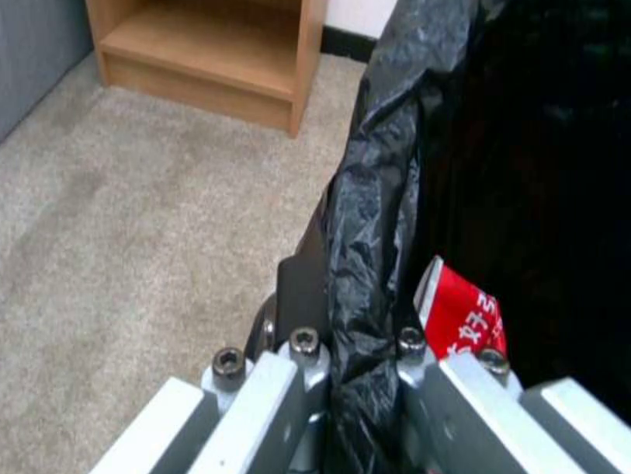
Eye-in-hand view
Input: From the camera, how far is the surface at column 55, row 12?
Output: 26.2 inches, roughly.
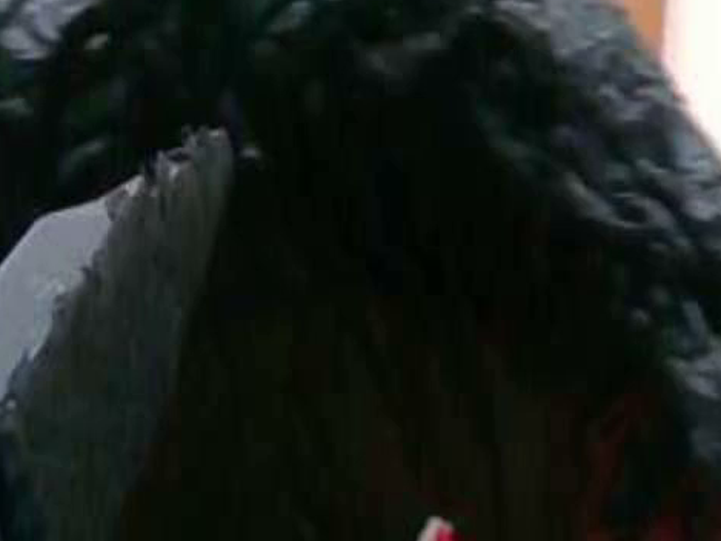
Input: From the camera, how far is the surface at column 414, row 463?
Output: 12.7 inches, roughly.
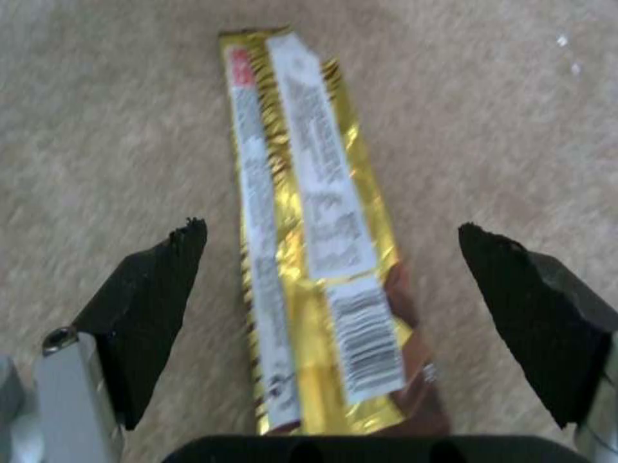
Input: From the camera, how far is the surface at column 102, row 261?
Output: 5.5 inches, roughly.
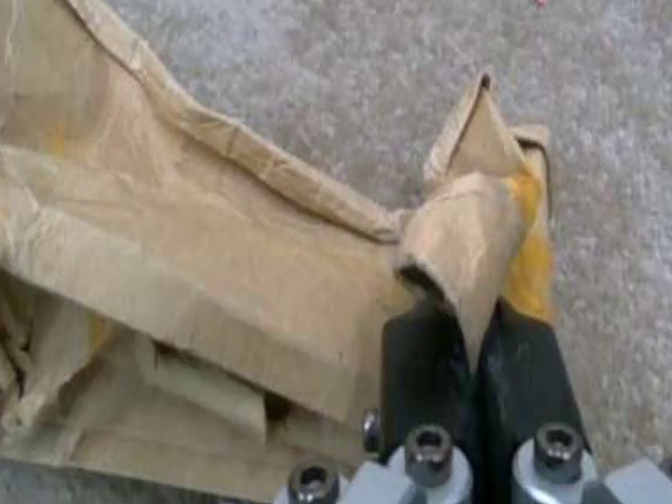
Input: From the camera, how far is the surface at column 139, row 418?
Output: 5.4 inches, roughly.
